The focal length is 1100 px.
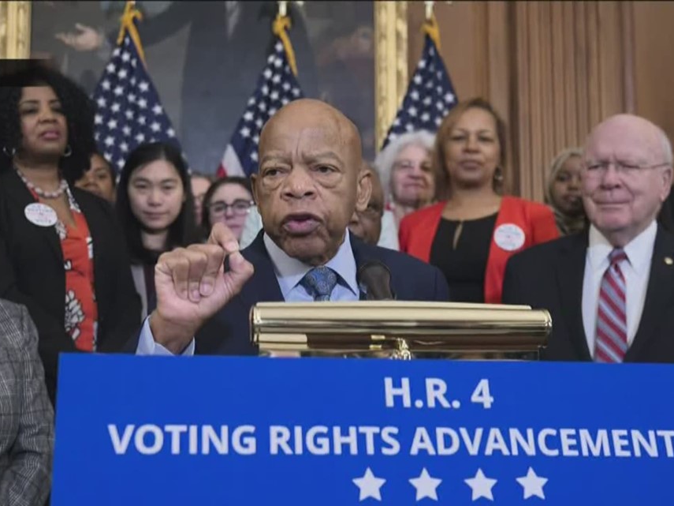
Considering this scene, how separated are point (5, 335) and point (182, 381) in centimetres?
199

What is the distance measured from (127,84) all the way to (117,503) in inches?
227

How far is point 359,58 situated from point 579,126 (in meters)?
1.55

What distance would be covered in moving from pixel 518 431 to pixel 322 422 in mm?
258

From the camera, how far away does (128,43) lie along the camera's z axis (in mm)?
6898

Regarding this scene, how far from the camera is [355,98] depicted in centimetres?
742

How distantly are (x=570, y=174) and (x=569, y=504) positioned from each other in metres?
4.16

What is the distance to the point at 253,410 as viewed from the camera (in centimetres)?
142

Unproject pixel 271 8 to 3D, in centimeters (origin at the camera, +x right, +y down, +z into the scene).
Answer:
(-44, -165, 746)

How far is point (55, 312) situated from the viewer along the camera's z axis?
3.90 m

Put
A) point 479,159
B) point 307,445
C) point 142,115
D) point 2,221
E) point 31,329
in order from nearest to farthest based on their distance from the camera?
point 307,445 → point 31,329 → point 2,221 → point 479,159 → point 142,115

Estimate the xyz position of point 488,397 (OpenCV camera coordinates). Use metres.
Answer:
(0.20, 0.19, 1.46)

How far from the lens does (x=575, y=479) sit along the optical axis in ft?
4.74

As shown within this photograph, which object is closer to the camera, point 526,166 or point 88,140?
point 88,140

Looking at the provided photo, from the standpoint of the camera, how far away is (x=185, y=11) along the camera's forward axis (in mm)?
7448

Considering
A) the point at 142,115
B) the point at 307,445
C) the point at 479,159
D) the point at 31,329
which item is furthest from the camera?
the point at 142,115

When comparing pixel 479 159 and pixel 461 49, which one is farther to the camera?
pixel 461 49

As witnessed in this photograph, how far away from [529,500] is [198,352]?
109 cm

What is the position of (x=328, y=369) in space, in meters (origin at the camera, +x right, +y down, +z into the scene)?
(-0.01, 0.15, 1.45)

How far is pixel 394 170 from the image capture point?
18.0ft

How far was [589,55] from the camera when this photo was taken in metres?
7.57

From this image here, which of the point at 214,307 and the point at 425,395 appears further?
the point at 214,307

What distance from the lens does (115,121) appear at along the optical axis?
6.75 m
